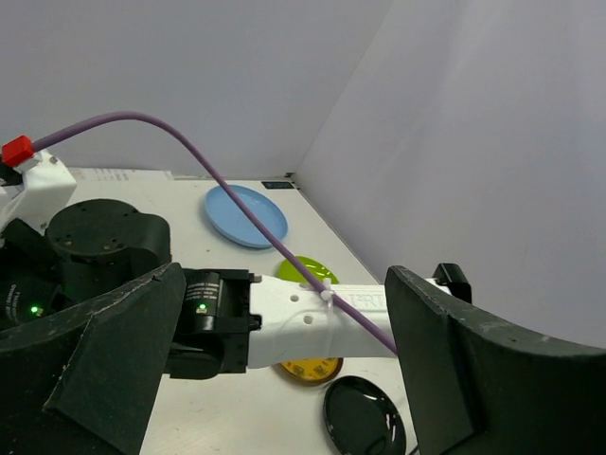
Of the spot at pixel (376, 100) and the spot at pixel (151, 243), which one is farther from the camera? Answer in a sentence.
The more distant is the spot at pixel (376, 100).

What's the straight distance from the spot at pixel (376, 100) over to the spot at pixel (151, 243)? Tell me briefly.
approx 0.832 m

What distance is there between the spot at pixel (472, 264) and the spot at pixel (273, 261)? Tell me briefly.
approx 0.435 m

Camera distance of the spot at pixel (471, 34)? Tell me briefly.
0.767 m or so.

